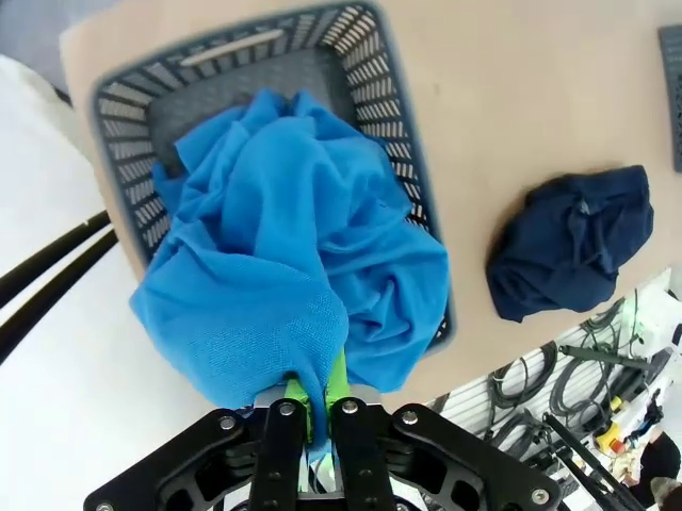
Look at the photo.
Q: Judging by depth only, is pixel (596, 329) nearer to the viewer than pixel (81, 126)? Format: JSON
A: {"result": false}
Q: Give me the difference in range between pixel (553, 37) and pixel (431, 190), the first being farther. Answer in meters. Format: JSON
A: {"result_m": 0.108}
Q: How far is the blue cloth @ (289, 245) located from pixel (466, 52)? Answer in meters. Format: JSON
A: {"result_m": 0.342}
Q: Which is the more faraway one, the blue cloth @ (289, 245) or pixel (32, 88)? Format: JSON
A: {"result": "pixel (32, 88)"}
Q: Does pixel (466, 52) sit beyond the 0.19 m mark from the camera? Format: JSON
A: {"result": true}
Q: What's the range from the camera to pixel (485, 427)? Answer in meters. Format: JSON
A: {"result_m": 0.766}
